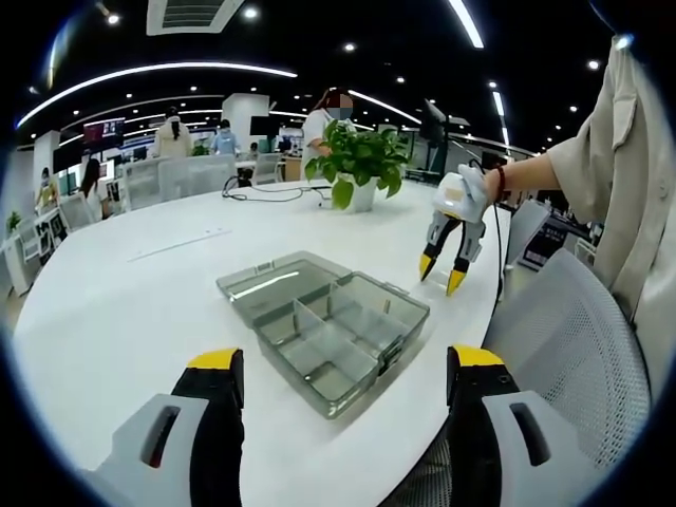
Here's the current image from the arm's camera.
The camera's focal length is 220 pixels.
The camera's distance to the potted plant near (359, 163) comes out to 26.0 in.
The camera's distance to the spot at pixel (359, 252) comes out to 18.4 in.
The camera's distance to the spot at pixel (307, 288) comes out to 11.3 in.
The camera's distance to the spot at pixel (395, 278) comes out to 15.2 in.
